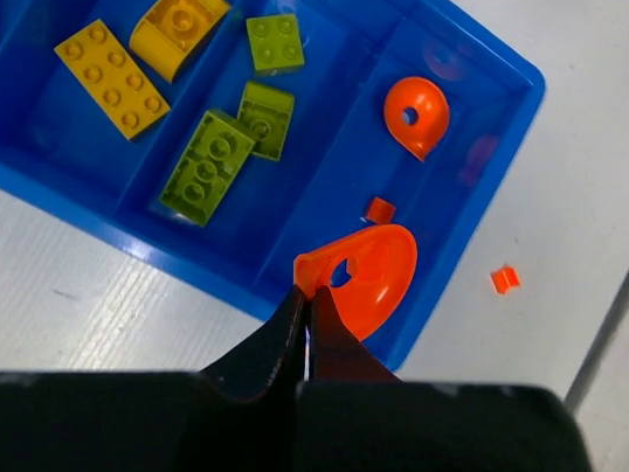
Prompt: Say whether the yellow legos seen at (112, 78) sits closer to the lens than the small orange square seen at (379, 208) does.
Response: yes

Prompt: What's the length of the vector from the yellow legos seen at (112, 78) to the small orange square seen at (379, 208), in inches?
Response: 7.3 inches

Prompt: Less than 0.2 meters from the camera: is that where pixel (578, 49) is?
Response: no

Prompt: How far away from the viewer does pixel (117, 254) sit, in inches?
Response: 11.8 inches

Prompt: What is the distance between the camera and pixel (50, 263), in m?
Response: 0.292 meters

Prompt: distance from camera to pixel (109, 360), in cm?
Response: 30.3 centimeters

